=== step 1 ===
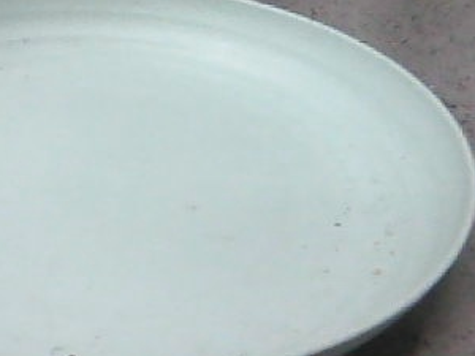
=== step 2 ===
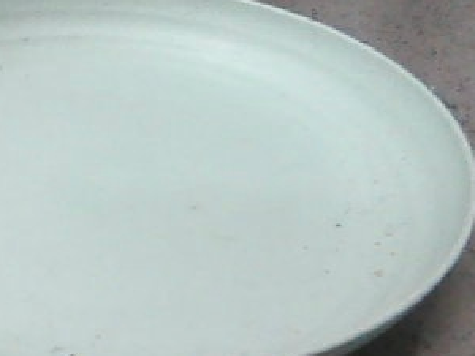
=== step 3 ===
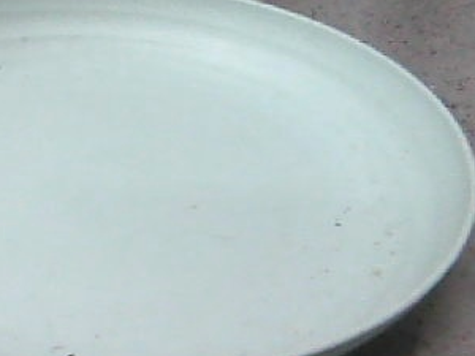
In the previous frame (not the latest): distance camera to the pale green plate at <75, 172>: 235 mm
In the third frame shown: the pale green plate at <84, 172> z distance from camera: 235 mm
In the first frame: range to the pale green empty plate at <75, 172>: 235 mm
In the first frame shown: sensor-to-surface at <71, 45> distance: 295 mm
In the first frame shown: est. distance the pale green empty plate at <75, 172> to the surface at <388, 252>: 96 mm
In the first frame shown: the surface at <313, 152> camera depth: 255 mm
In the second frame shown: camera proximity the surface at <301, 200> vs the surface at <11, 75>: the surface at <301, 200>
